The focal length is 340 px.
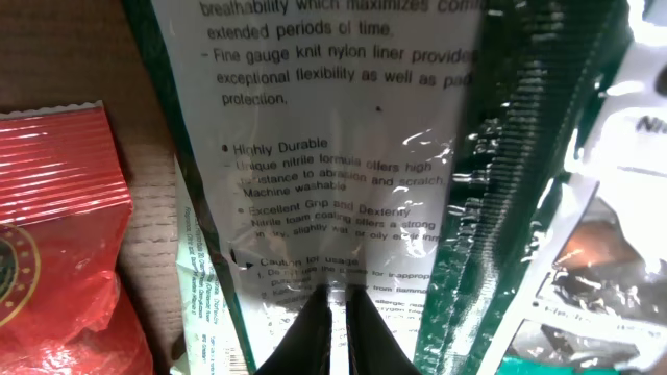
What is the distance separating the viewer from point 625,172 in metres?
0.09

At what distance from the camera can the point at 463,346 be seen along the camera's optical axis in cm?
11.1

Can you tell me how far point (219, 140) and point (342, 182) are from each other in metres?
0.03

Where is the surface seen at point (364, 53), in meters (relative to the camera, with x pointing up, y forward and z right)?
(0.029, 0.072, 0.006)

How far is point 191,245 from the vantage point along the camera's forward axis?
0.09m

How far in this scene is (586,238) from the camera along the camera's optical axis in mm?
98

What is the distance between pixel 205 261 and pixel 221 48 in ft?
0.18

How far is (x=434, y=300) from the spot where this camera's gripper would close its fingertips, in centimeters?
2.9

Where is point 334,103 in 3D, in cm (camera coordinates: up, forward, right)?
(1.9, 7.6, 0.0)

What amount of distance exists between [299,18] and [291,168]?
0.03 meters

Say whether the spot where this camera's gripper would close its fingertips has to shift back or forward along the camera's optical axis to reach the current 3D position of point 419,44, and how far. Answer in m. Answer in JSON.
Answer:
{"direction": "back", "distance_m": 0.024}

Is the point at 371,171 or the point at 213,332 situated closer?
the point at 371,171

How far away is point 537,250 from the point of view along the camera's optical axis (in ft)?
0.32

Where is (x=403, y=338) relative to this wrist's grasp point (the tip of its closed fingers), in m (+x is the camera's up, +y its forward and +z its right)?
(-0.011, 0.006, 0.021)

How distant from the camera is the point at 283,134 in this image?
7.8cm

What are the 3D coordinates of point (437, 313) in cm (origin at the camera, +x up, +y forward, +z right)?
(-3.7, 9.9, 3.0)

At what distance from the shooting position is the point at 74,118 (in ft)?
0.27

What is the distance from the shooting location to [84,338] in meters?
0.09

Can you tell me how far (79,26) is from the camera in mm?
77

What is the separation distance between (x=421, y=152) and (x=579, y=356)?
10.7 cm

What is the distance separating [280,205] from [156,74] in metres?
0.04

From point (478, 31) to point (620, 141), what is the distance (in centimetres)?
4.7

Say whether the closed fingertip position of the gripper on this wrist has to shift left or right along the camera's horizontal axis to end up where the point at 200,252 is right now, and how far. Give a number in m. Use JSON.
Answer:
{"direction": "left", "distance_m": 0.036}

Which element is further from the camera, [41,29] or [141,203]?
[141,203]

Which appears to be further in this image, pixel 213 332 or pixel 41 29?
pixel 213 332
